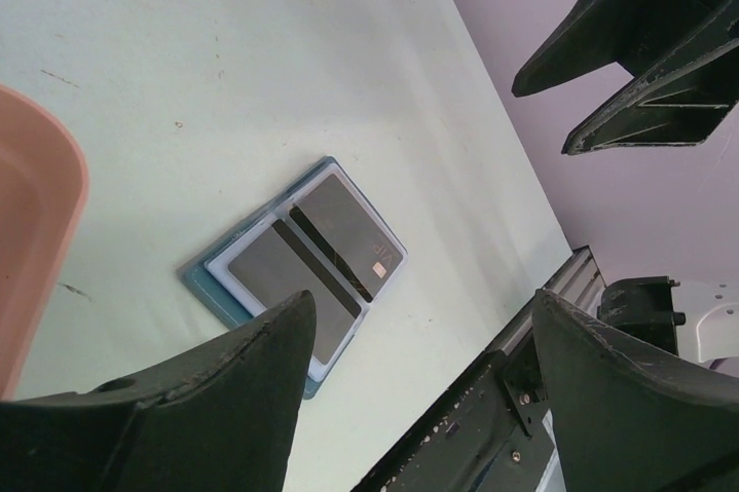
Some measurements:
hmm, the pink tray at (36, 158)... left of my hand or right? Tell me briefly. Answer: Relative to the end effector, the pink tray at (36, 158) falls on the left.
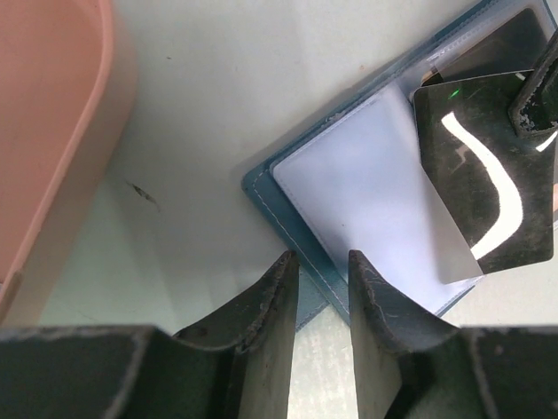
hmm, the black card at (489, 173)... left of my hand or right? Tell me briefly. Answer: Relative to the end effector, the black card at (489, 173) falls on the right.
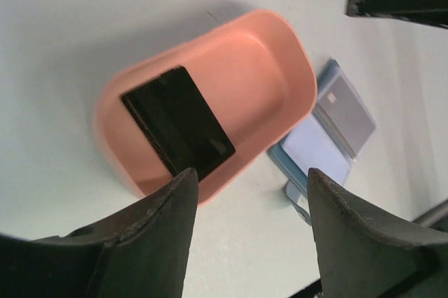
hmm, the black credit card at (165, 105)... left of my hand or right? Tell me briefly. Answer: Relative to the end effector, the black credit card at (165, 105) falls on the left.
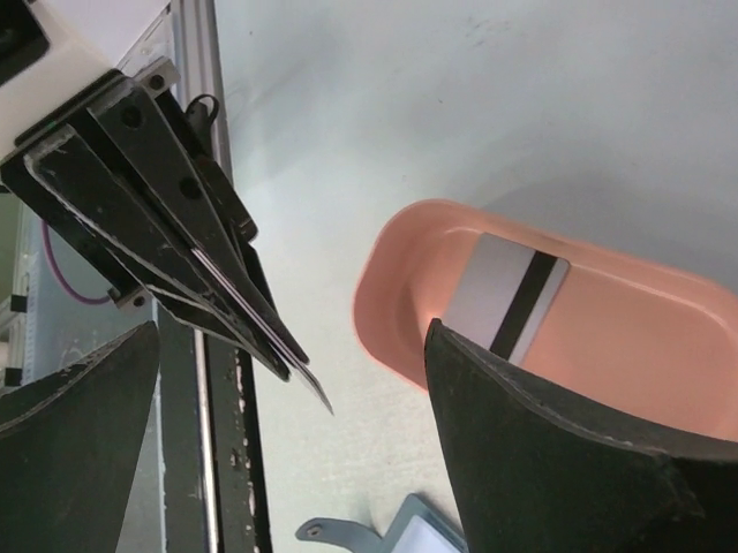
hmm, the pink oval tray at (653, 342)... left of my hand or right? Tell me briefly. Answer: Relative to the end effector, the pink oval tray at (653, 342) falls on the right.
